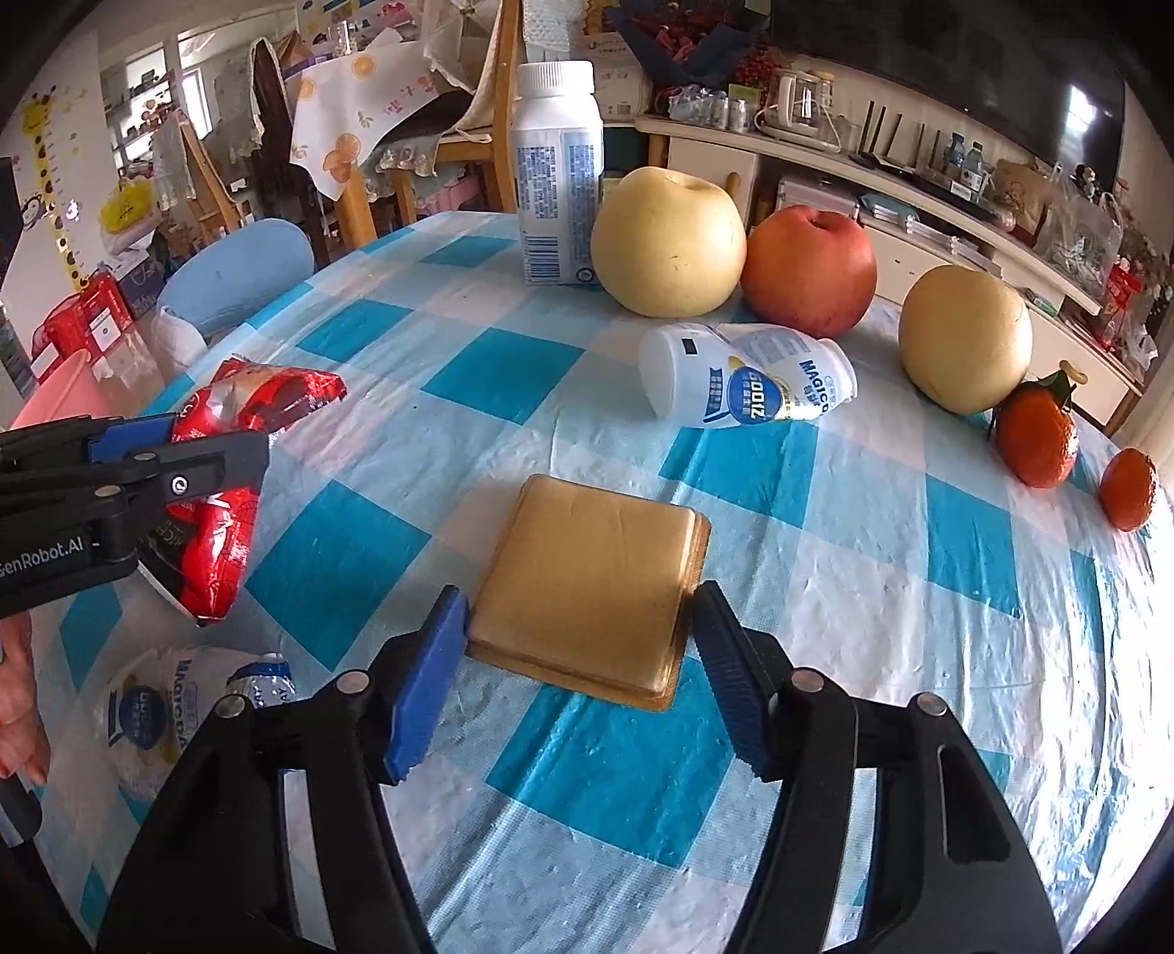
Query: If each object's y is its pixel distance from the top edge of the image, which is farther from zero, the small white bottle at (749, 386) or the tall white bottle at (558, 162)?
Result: the small white bottle
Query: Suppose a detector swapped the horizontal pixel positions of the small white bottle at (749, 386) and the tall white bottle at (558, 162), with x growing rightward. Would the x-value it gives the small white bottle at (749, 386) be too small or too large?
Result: too small
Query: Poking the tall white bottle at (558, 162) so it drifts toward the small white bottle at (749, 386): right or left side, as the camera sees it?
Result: left
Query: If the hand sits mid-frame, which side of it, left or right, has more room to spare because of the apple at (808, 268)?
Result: left
